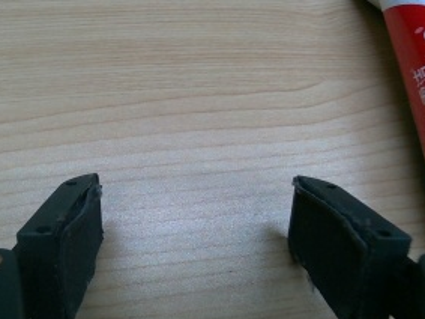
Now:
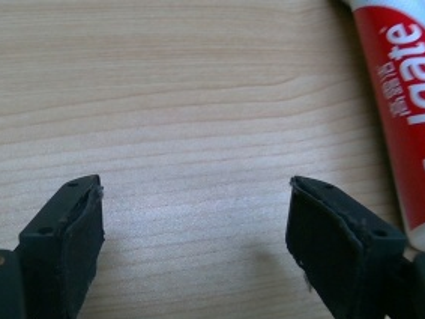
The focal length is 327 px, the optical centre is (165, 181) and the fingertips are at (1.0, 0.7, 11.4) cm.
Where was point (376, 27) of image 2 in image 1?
[411, 27]
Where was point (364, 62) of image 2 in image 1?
[396, 66]
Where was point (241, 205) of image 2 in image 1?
[259, 220]
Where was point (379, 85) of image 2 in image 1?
[415, 90]
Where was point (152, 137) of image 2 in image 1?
[164, 145]
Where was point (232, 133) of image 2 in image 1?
[250, 141]
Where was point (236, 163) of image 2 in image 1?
[255, 174]
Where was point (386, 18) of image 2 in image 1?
[422, 18]
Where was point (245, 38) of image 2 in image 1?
[264, 41]
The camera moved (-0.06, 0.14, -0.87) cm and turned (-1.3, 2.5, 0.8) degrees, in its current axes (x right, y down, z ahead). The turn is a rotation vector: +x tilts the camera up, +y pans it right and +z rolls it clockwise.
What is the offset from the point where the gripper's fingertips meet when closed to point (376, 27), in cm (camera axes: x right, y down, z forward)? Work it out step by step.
Same point in image 1: (411, 27)
Lens distortion: small
Without the rotation = (411, 27) rotated by (1.3, -2.5, -0.8) degrees = (390, 20)
Parallax in x = 390 − 376 = 14 px
Pixels from centre = 390 − 165 = 225 px
Depth = (focal length × move right − pixels from centre × move ahead) ÷ parallax = (327 × (-0.06) − 225 × (-0.87)) ÷ 14 = (-19.62 − (-195.75)) ÷ 14 = 176.13 ÷ 14 = 12.6 cm
Right of the camera = (x − centre x) × depth ÷ focal length = (376 − 165) × 12.6 ÷ 327 = 8.1 cm
Down from the camera = (y − centre y) × depth ÷ focal length = (27 − 181) × 12.6 ÷ 327 = -5.9 cm
Offset = (right, down, depth) − fingertips = (8.1, -5.9, 12.6) − (1.0, 0.7, 11.4) = (7.1, -6.6, 1.2) cm
Between the fingers? no
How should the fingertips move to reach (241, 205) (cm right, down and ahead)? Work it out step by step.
Same point in image 1: (259, 220)
Lens distortion: small
Without the rotation = (259, 220) rotated by (1.3, -2.5, -0.8) degrees = (244, 211)
Parallax in y = 211 − 205 = 6 px, too small to triangulate
Depth by eye ≈ 12.1 cm
Right of the camera = (x − centre x) × depth ÷ focal length = (241 − 165) × 12.1 ÷ 327 = 2.8 cm
Down from the camera = (y − centre y) × depth ÷ focal length = (205 − 181) × 12.1 ÷ 327 = 0.9 cm
Offset = (right, down, depth) − fingertips = (2.8, 0.9, 12.1) − (1.0, 0.7, 11.4) = (1.8, 0.2, 0.7) cm
Between the fingers? maybe
